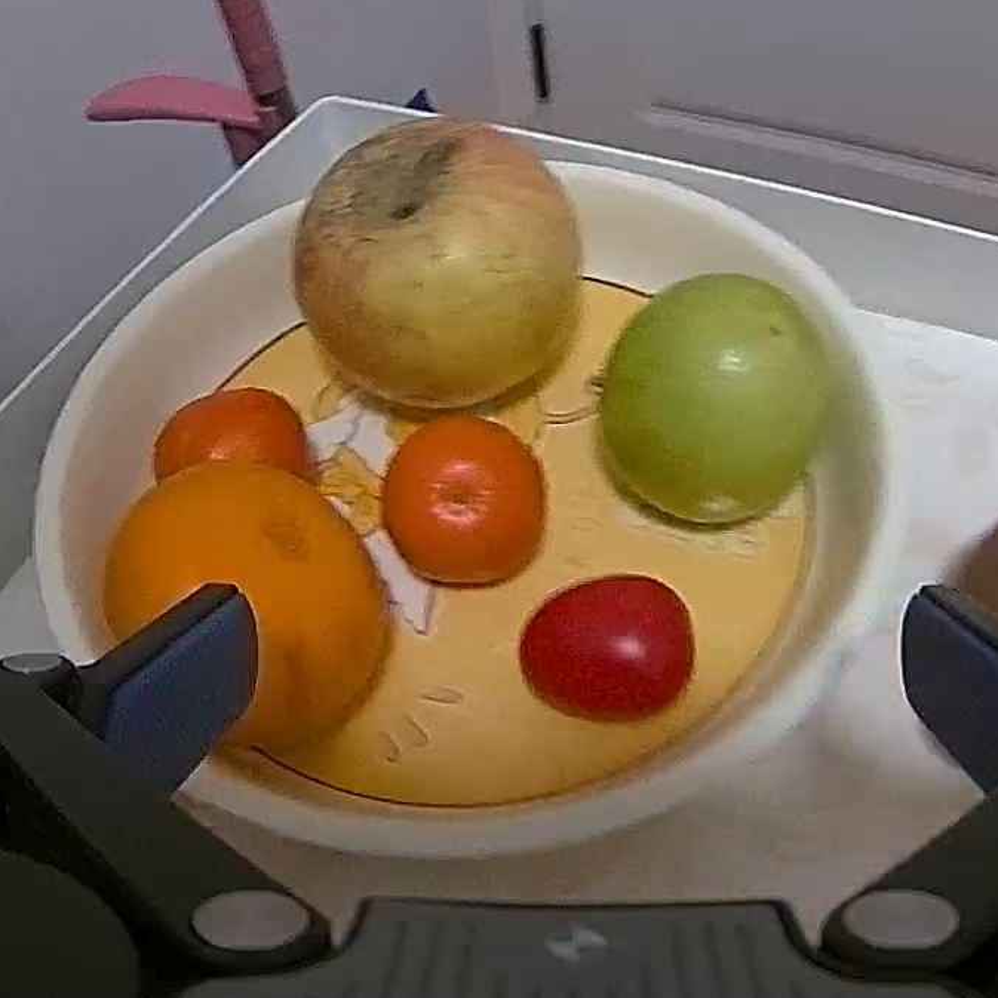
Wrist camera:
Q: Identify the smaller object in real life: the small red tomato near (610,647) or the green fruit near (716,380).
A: small red tomato
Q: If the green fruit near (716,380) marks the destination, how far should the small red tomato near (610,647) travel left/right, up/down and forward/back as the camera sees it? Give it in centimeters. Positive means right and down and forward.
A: +2.3, -5.2, +2.1
